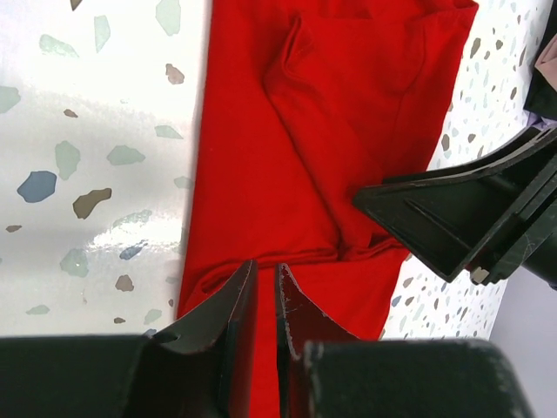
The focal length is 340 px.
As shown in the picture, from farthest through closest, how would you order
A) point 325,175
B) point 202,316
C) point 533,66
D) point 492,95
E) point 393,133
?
point 533,66
point 492,95
point 393,133
point 325,175
point 202,316

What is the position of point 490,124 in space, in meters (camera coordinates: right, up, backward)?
(0.262, 0.110, -0.426)

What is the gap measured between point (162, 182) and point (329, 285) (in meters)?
0.15

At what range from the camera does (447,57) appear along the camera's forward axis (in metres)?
0.29

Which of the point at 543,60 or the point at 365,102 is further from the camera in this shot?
the point at 543,60

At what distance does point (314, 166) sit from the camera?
0.23 meters

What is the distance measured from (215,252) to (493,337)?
29.55 inches

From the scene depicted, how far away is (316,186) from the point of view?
244mm

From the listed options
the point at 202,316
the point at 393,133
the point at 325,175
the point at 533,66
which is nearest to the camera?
the point at 202,316

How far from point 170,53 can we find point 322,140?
4.30 inches

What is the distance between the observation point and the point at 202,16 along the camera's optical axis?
0.17 m

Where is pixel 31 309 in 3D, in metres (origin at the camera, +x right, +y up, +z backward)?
(-0.119, -0.046, -0.157)

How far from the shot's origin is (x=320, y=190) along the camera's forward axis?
0.803 ft

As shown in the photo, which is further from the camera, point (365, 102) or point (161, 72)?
point (365, 102)

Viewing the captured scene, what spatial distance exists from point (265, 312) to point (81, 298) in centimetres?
11.7

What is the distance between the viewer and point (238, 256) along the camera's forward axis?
0.707 feet

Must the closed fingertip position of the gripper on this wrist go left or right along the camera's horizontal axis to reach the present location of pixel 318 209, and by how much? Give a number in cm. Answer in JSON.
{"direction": "right", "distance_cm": 3.4}

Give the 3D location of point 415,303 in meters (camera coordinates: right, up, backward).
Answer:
(0.164, -0.114, -0.420)

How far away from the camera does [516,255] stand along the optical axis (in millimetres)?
190

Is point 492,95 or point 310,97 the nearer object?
point 310,97

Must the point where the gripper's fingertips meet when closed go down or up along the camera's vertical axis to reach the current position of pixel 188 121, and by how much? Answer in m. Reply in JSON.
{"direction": "up", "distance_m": 0.073}

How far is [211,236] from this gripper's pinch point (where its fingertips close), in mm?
64

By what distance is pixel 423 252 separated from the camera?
0.705ft

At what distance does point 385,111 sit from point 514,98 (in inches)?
11.83

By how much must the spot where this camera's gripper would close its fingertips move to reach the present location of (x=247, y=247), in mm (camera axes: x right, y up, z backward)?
(-15, 1, -70)

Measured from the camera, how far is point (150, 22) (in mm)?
158

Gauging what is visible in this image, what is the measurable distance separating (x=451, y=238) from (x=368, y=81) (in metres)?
0.13
